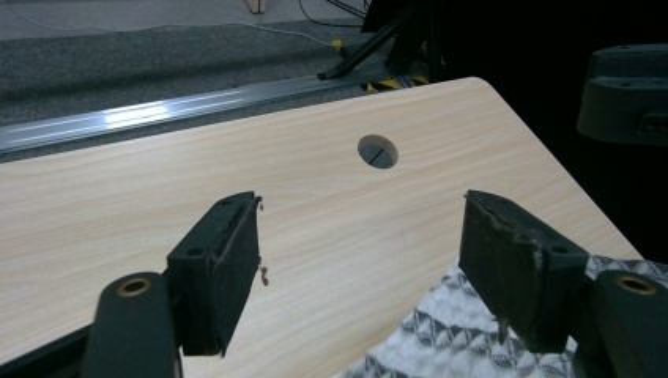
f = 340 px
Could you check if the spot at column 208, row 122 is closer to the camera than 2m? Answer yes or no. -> yes
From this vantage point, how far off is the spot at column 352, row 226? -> approx. 33.8cm
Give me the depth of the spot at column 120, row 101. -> approx. 109.6cm
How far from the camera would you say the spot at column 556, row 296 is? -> approx. 6.7cm
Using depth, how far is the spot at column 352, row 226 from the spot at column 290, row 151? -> approx. 10.4cm
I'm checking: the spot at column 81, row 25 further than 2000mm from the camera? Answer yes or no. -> no
